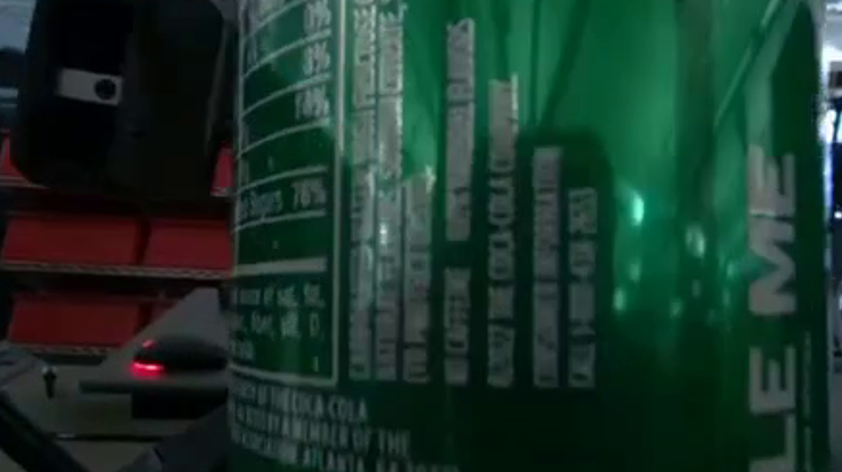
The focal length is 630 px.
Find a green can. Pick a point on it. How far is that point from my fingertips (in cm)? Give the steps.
Where the fingertips would meet: pixel (476, 396), depth ≈ 10.9 cm
Green can: pixel (532, 338), depth ≈ 5.6 cm
Ahead = object depth - fingertip depth = 5.6 - 10.9 = -5.3 cm
Right of the fingertips ≈ 0.0 cm
Down from the fingertips ≈ -1.4 cm
Distance = √(ahead² + right² + down²) = √((-5.3)² + 0.0² + (-1.4)²) = 5.5 cm
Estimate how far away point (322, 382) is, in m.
0.061
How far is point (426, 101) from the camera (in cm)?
5.7
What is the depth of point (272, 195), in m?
0.065
